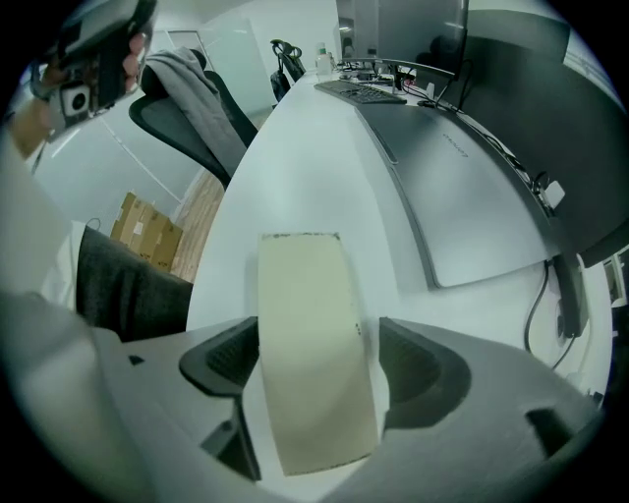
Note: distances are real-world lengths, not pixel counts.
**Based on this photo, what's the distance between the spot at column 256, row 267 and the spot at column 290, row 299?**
7.1 cm.

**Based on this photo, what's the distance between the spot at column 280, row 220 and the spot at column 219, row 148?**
51.7 cm.

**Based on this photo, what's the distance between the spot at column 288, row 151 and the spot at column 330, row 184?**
11.3 cm.

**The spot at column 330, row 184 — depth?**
16.1 cm.

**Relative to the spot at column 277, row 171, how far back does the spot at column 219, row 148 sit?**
22.3 cm.

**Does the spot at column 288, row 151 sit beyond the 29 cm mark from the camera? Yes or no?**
No.

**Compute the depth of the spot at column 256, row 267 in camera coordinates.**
13.4 cm.

